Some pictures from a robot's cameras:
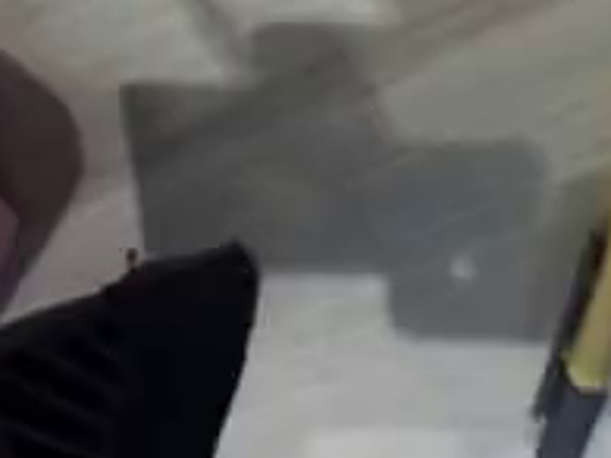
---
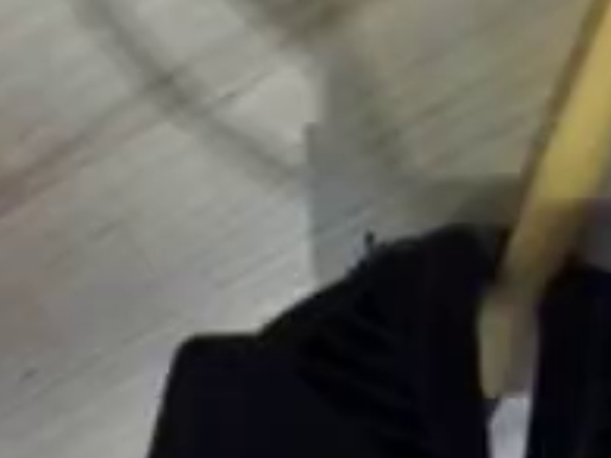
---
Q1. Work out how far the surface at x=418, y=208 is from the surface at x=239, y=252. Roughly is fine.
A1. approx. 3 centimeters

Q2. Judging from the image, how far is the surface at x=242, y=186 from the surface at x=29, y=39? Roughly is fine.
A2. approx. 4 centimeters

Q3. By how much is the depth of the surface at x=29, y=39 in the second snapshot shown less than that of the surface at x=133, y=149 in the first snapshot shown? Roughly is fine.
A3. 3 centimeters

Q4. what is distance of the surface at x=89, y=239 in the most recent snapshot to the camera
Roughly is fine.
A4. approx. 22 centimeters

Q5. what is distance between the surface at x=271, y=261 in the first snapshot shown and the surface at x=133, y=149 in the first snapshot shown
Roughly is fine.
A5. approx. 4 centimeters

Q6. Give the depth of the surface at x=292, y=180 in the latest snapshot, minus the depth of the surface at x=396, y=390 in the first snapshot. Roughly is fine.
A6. -4 centimeters

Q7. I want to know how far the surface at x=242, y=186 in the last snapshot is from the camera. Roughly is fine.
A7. approx. 21 centimeters

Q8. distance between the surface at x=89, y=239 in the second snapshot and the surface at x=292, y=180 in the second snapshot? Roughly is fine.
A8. approx. 4 centimeters

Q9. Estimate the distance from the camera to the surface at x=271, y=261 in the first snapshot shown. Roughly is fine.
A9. approx. 24 centimeters

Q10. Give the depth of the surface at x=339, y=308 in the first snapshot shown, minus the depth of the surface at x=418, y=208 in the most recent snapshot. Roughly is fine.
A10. 4 centimeters

